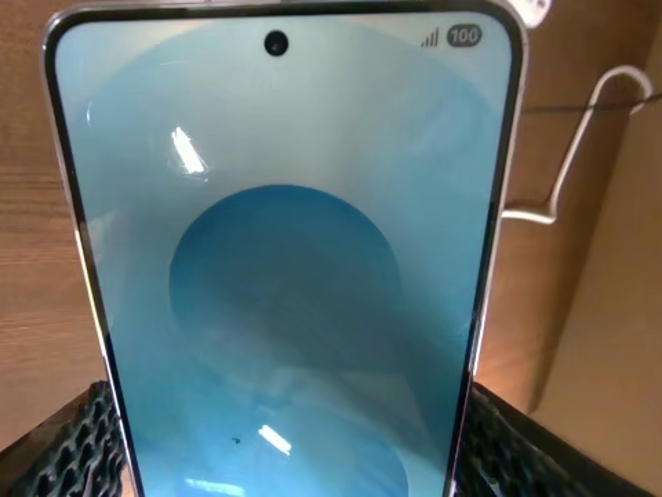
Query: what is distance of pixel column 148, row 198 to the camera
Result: 2.7 inches
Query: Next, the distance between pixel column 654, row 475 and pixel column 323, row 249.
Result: 36.6 inches
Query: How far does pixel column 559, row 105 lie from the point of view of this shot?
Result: 24.7 inches
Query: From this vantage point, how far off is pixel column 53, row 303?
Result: 11.1 inches
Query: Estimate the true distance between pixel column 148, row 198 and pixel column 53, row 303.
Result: 10.6 inches
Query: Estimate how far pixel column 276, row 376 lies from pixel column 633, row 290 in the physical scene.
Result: 34.1 inches
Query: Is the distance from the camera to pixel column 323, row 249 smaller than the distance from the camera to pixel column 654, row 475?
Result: yes
